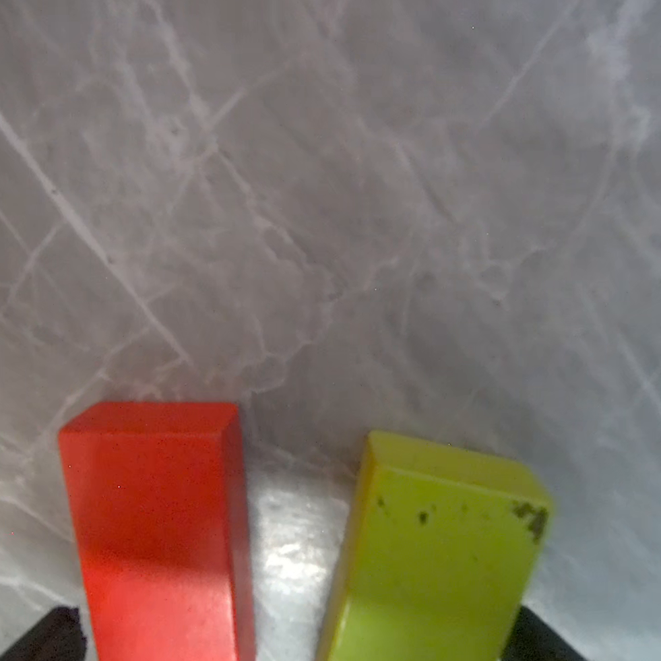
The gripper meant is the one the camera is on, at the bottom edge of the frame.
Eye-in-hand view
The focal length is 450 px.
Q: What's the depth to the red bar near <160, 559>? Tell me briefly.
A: Roughly 8.1 centimetres from the viewpoint.
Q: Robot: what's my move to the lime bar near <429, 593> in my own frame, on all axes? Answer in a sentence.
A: It needs 2.4 centimetres to the right, 2.2 centimetres up and 0.8 centimetres back.
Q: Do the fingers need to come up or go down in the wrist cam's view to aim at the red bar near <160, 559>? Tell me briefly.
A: Up, as the camera sees it.
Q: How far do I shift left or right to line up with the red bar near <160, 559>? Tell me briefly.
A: Something like 2.2 centimetres to the left.
